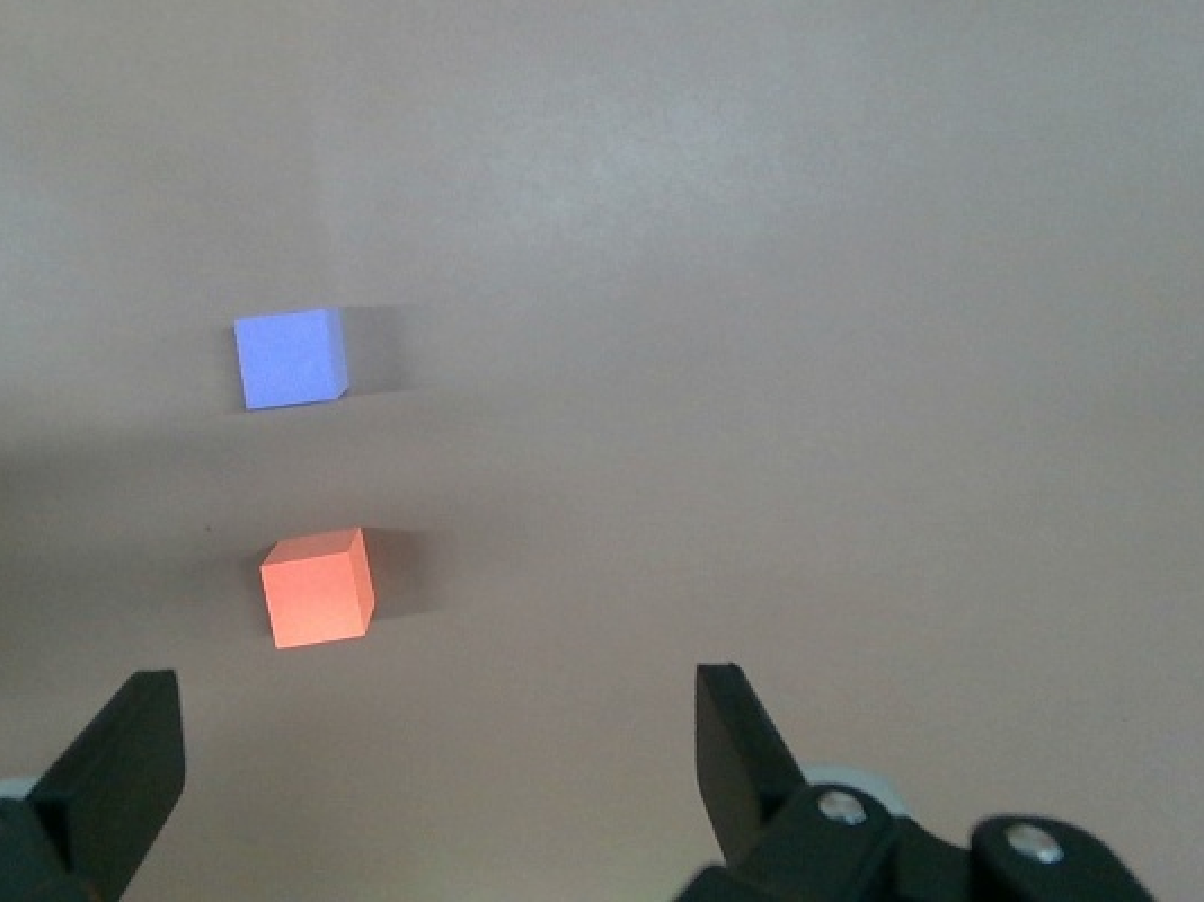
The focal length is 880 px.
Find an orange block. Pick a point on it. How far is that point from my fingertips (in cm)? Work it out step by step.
Where the fingertips would meet: at (439, 682), depth ≈ 16.4 cm
Orange block: at (314, 576), depth ≈ 59.3 cm
Forward = object depth − fingertip depth = 59.3 − 16.4 = 42.9 cm
Right of the fingertips ≈ -11.4 cm
Down from the fingertips ≈ 8.4 cm
Distance = √(forward² + right² + down²) = √(42.9² + (-11.4)² + 8.4²) = 45.2 cm
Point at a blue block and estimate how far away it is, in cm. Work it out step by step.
Location: (294, 350)
Edges: (287, 314), (297, 402)
Size in pixels = √((297 − 287)² + (402 − 314)²) = 89 px
True size ≈ 5.8 cm
Depth = focal length × true size / size in pixels = 880 × 5.8 / 89 = 57.3 cm
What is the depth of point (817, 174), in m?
0.62
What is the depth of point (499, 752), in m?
0.67
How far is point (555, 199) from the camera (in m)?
0.62
